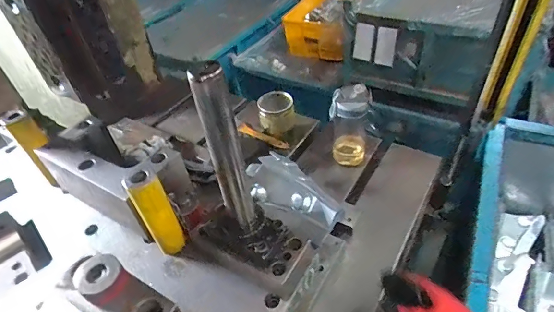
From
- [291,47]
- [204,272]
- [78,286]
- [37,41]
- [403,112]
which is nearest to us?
[78,286]

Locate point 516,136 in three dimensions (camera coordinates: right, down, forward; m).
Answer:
(0.624, -0.051, 0.931)

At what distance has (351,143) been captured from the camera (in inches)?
31.24

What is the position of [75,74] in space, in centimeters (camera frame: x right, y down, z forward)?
(-24.5, -9.9, 43.4)

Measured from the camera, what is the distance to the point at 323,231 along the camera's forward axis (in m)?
0.578

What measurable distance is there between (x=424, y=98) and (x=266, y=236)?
4.982ft

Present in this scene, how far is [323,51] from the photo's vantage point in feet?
6.050

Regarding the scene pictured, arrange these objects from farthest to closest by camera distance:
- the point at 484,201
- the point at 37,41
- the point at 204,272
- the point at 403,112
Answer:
the point at 403,112 > the point at 484,201 > the point at 204,272 > the point at 37,41

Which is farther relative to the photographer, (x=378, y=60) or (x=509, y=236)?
(x=378, y=60)

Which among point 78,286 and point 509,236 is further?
point 509,236

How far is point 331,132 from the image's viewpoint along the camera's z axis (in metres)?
0.784

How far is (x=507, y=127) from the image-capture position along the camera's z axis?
93.7 centimetres

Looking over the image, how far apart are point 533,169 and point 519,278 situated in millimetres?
300

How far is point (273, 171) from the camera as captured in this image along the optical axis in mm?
657

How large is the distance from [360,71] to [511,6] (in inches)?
44.06

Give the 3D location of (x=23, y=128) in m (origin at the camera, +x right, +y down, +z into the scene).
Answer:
(-0.408, -0.044, 0.577)

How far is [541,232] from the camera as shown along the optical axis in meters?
1.025

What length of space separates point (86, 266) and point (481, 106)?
0.779 meters

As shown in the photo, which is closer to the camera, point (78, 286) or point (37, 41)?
point (78, 286)

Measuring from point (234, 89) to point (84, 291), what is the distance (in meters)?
2.065

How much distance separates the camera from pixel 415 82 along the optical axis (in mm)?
1622

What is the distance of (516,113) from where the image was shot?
184.9 cm

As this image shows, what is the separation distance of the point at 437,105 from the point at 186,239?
61.18 inches
